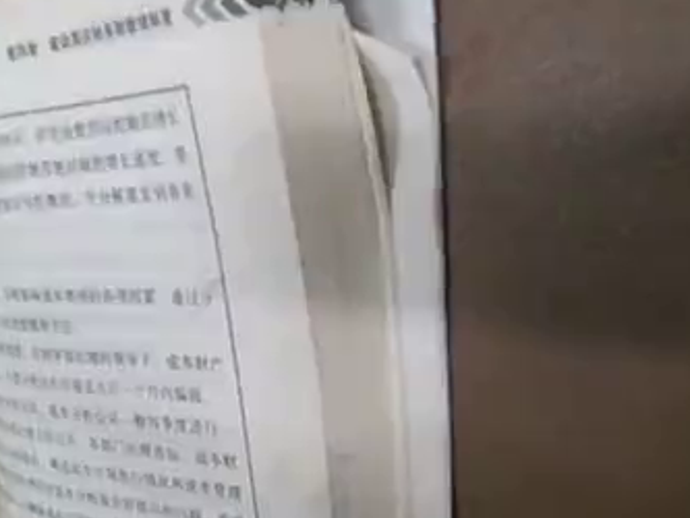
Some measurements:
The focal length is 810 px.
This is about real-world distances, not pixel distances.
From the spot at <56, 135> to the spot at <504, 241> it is 3 inches.
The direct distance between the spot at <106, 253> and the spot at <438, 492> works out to 3 inches.
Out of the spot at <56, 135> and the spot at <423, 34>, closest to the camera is the spot at <423, 34>.
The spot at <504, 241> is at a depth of 5 inches.
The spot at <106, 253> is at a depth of 6 inches.
